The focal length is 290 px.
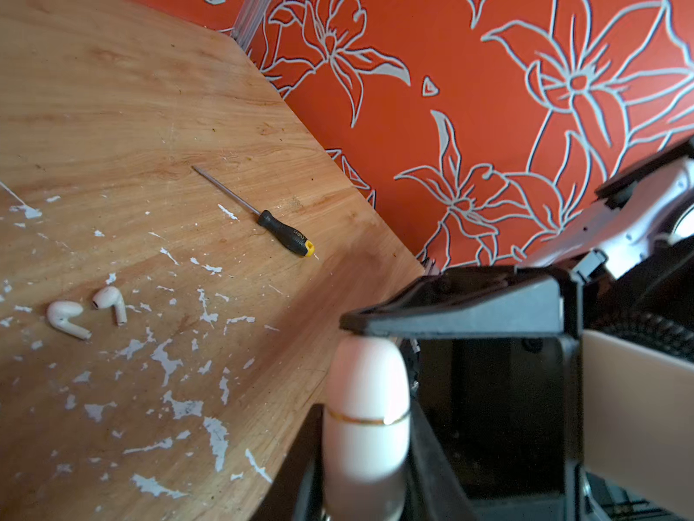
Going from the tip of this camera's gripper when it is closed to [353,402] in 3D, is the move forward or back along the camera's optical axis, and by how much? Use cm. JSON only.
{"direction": "back", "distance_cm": 2.7}

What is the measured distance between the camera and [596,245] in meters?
0.244

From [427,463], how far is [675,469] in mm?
88

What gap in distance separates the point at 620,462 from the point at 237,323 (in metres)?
0.301

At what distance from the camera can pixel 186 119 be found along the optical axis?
438mm

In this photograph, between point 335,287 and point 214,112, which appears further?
point 214,112

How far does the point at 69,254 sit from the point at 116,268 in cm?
3.2

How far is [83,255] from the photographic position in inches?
10.20

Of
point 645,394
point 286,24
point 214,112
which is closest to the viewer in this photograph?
point 645,394

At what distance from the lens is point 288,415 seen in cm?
29.6

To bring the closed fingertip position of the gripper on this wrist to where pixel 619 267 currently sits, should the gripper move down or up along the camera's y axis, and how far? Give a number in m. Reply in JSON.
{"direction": "up", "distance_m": 0.043}

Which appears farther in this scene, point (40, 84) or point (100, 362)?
point (40, 84)

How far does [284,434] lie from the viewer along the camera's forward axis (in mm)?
285

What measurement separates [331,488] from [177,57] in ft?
2.121

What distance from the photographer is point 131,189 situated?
0.322 metres

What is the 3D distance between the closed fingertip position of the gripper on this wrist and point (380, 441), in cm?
3.1

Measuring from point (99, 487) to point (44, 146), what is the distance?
28.2 centimetres

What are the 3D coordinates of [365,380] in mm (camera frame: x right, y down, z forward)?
(5, 27, 70)

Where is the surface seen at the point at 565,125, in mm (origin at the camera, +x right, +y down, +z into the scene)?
(445, -256, 559)

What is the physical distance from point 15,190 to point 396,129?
642mm

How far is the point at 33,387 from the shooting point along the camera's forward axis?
0.201 m

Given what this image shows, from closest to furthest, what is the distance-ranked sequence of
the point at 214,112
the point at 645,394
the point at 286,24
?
1. the point at 645,394
2. the point at 214,112
3. the point at 286,24

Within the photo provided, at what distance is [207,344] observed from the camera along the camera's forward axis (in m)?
0.284

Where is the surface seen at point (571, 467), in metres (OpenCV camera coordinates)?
(0.083, 0.071, 0.106)

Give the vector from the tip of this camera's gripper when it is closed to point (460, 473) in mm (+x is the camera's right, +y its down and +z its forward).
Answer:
(37, 24, 10)

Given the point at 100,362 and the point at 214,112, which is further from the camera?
the point at 214,112

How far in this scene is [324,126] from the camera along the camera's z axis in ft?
2.519
